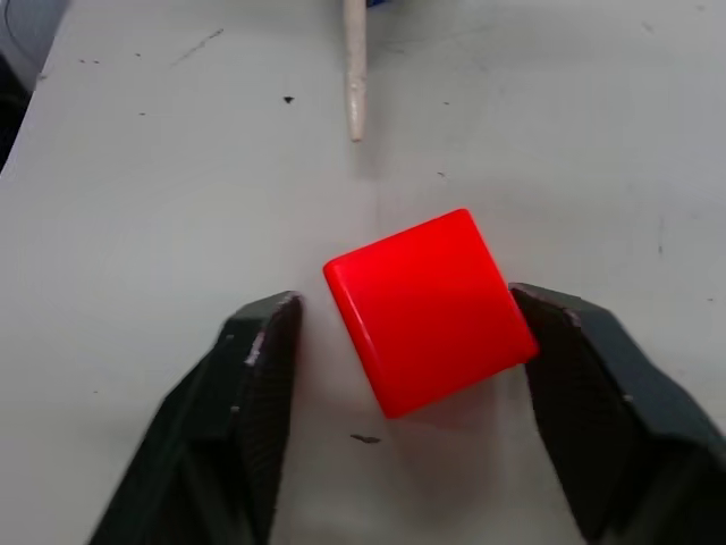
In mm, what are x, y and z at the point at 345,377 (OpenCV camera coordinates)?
(-4, 23, 96)

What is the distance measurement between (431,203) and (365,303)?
38 millimetres

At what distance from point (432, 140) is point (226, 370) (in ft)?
0.25

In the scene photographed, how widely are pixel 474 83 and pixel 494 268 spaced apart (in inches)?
2.34

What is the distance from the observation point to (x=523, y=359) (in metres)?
0.08

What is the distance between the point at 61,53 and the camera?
12.4 cm

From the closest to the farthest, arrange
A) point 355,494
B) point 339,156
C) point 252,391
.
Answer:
1. point 252,391
2. point 355,494
3. point 339,156

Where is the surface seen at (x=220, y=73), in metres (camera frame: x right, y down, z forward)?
(-0.039, -0.054, 0.121)

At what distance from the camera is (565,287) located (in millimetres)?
100

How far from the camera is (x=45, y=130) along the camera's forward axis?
11.8 centimetres

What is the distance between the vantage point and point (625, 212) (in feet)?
0.35

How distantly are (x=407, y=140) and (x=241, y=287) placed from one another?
0.06m

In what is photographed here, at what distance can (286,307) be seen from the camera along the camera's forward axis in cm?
9.4

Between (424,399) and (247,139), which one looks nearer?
(424,399)

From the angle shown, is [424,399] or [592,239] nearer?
[424,399]

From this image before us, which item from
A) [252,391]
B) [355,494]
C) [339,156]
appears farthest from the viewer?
[339,156]

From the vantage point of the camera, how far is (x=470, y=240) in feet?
0.29

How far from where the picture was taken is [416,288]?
0.275 feet

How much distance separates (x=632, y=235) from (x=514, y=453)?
59mm

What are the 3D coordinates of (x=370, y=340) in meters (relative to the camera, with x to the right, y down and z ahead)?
(0.001, 0.012, 0.077)

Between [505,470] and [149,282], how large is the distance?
0.09m

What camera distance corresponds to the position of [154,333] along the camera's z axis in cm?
9.9
